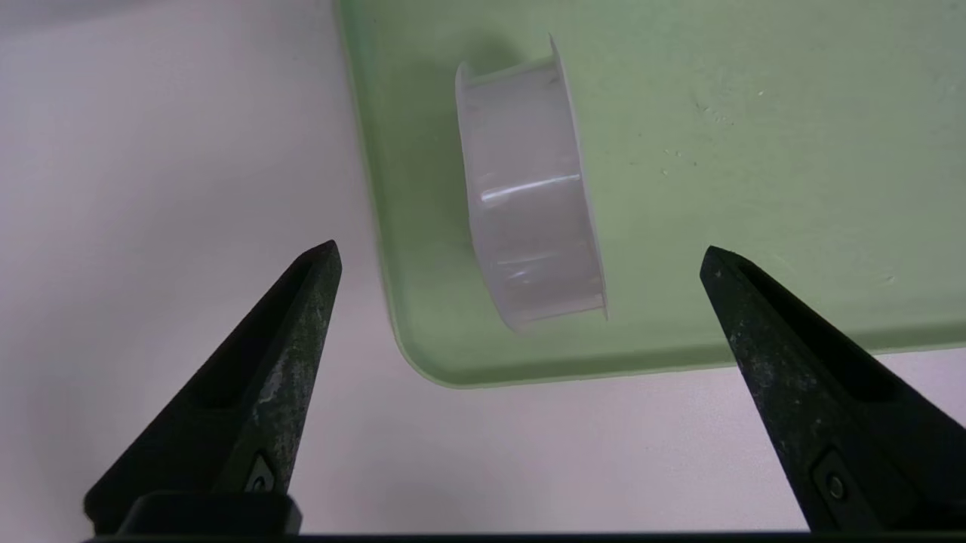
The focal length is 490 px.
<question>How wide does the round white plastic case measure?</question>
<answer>1.3 in</answer>
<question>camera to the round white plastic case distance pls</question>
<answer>5.5 in</answer>
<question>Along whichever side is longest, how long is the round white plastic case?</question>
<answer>3.2 in</answer>
